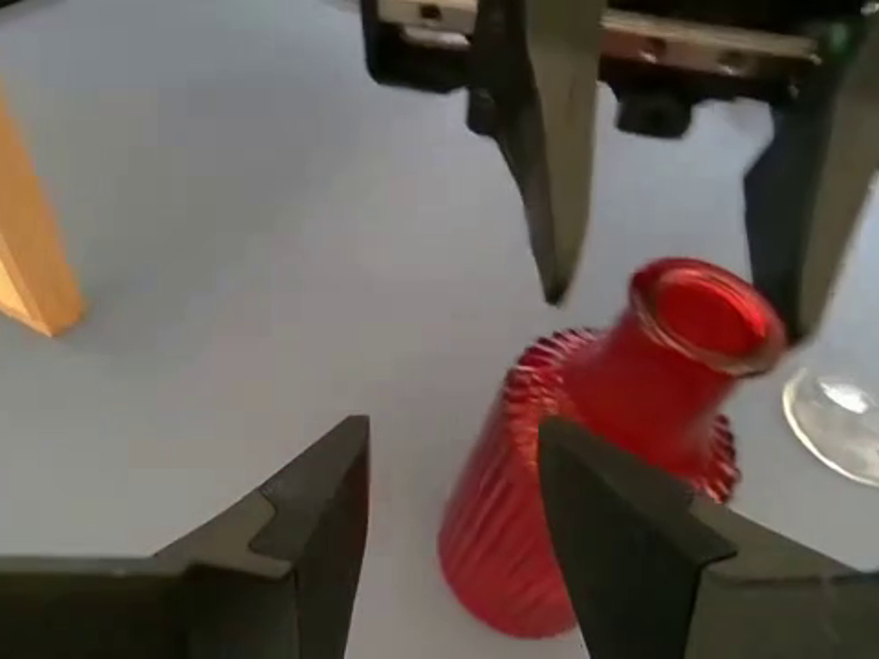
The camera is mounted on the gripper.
**In tool terms, how much left/right and up/down until the tool tip points at the red vase, in inches?**
That's 1.4 inches right and 0.3 inches up.

**Forward distance along the gripper's axis, fingertips to the red vase, in inches?**
Around 0.3 inches to go.

